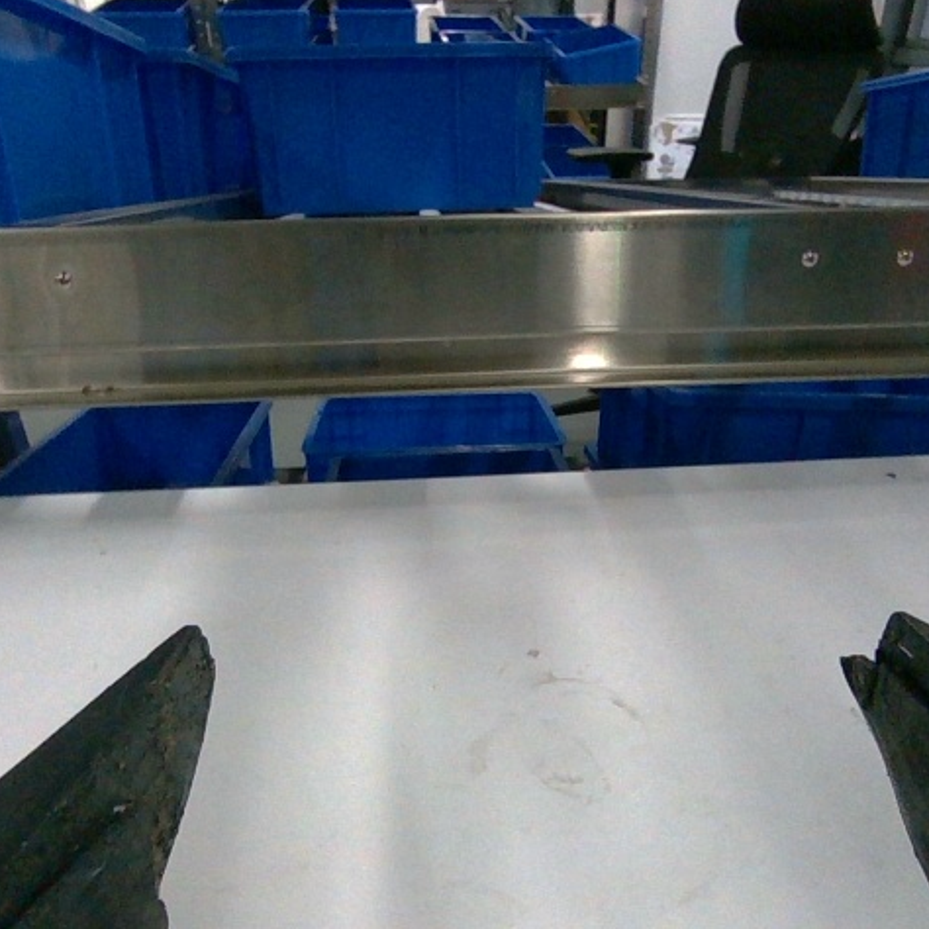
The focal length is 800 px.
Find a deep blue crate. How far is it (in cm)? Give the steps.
Location: (465, 159)
Edges: (253, 131), (541, 126)
Size in pixels = √((541 − 253)² + (131 − 126)²) = 288 px
True size ≈ 30.9 cm
Distance from the camera = focal length × true size / size in pixels = 800 × 30.9 / 288 = 85.8 cm
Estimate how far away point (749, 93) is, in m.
1.73
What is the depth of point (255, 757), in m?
0.34
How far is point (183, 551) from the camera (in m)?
0.47
